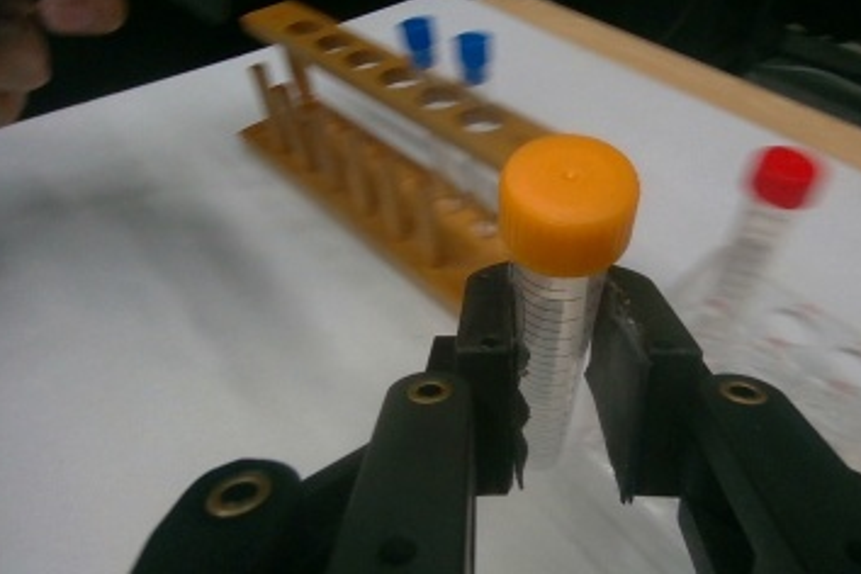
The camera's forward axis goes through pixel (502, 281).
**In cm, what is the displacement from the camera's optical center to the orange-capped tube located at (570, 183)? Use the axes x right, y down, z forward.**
[0.8, -1.2, 6.2]

